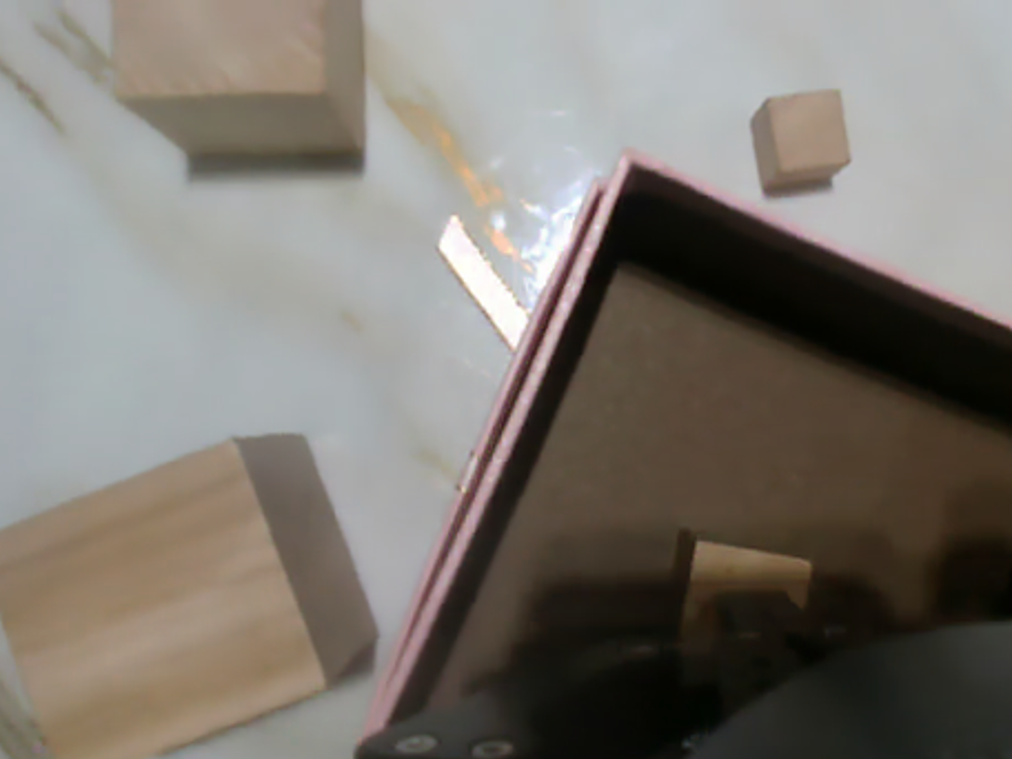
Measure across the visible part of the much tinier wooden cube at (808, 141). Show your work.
True size ≈ 2.4 cm
Edges: (756, 150), (846, 135)
Size in pixels = √((846 - 756)² + (150 - 135)²) = 91 px
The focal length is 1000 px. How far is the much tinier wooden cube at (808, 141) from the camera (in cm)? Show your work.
Depth = focal length · true size / size in pixels = 1000 · 2.4 / 91 = 26.4 cm
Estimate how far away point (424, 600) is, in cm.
21.3
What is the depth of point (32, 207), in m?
0.27
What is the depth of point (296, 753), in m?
0.27
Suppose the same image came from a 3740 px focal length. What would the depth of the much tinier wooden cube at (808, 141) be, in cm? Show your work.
Depth = focal length · true size / size in pixels = 3740 · 2.4 / 91 = 98.6 cm
